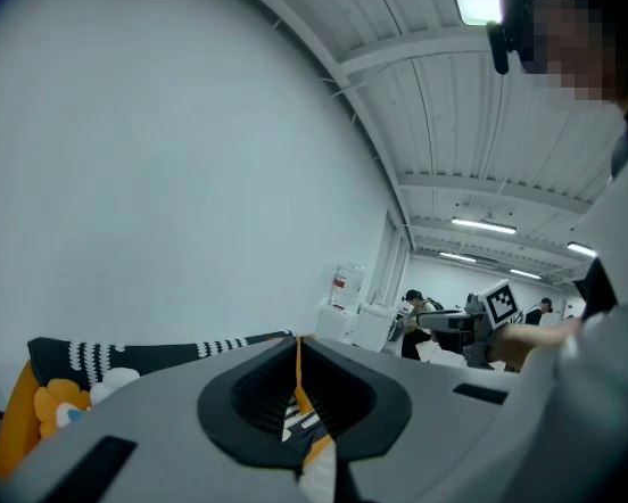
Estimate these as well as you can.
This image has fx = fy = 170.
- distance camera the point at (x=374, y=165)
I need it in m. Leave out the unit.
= 2.15
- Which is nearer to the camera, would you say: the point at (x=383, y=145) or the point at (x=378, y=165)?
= point at (x=383, y=145)
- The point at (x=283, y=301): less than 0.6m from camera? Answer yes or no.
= no
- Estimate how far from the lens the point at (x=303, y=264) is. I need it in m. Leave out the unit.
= 1.30
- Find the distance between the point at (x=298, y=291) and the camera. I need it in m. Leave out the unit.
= 1.31
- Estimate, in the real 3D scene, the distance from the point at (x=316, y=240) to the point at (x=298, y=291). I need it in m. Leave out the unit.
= 0.43
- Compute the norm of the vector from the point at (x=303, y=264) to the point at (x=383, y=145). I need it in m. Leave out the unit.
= 1.71
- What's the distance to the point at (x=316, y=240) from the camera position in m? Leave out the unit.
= 1.39
